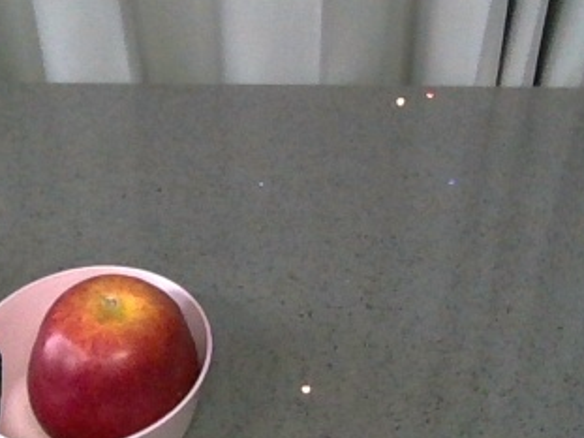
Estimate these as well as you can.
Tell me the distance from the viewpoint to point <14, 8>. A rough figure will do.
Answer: around 71 centimeters
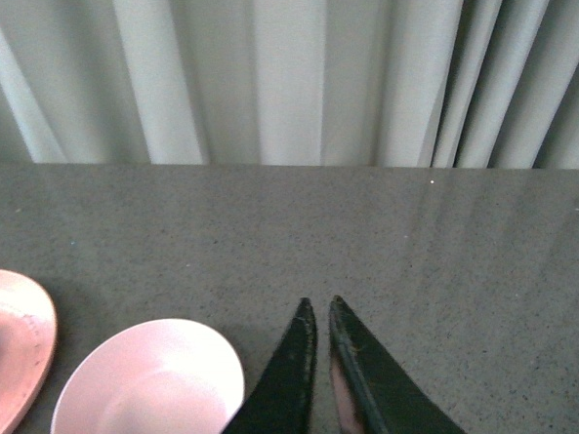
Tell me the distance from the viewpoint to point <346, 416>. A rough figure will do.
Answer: around 8 centimeters
